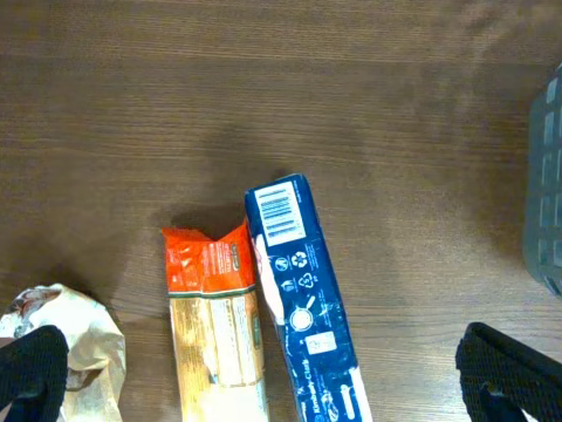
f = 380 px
### Please estimate how far the spot at pixel x=390, y=276 lies from the spot at pixel x=212, y=217.
A) 0.183 m
B) 0.084 m
A)

### depth of the spot at pixel x=178, y=136
A) 0.387 m
B) 0.233 m
A)

### How far is the spot at pixel x=393, y=203 from me, looking through this camera?
A) 0.177 m
B) 0.373 m
C) 0.786 m
B)

